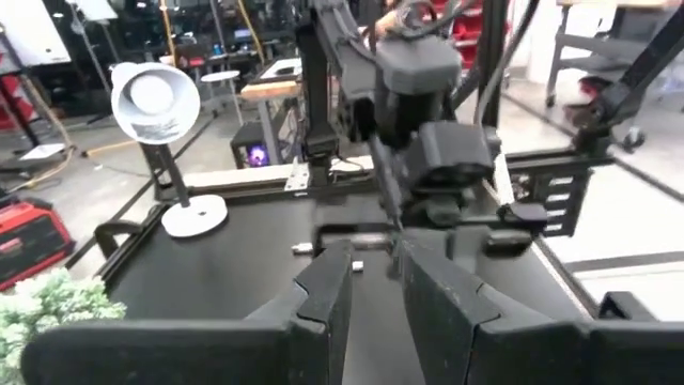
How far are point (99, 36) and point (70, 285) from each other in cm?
507.1

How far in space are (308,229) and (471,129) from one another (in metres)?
0.476

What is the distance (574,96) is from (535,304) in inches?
148.96

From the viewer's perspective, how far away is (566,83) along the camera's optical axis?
12.060ft

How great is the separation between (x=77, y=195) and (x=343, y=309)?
395.1 cm

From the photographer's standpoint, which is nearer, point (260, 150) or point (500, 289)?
point (500, 289)

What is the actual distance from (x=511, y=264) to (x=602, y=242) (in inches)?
69.97

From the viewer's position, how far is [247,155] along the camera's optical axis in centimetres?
228.5

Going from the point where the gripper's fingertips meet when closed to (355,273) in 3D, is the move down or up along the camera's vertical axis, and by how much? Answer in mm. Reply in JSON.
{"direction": "down", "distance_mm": 107}

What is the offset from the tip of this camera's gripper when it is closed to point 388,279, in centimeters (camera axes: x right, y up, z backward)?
(5.8, -11.3, -43.4)

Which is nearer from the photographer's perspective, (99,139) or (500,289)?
(500,289)

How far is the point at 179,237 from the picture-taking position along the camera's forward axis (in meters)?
0.704

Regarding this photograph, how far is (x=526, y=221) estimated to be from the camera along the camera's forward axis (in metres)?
0.283

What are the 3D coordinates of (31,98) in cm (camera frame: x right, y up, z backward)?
(-424.8, 131.1, -463.9)

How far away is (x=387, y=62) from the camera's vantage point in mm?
271

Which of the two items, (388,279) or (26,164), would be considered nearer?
(388,279)

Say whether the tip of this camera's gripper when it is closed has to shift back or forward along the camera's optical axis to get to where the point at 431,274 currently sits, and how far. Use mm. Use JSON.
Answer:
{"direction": "back", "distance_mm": 32}

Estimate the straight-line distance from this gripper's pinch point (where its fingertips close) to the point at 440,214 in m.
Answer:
0.174

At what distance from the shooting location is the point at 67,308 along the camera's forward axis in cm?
38.1

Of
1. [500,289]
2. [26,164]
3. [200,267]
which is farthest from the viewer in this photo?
[26,164]

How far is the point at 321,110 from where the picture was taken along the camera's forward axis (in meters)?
0.654

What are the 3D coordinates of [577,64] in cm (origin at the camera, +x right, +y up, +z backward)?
(206.8, 116.4, -304.2)

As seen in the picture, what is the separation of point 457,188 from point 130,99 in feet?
1.797

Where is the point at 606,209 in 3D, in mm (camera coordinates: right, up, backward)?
(1639, -84, -2146)

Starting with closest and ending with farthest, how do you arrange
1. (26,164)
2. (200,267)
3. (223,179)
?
(200,267), (223,179), (26,164)

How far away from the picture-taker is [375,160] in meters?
0.337

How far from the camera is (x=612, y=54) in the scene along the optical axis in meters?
2.636
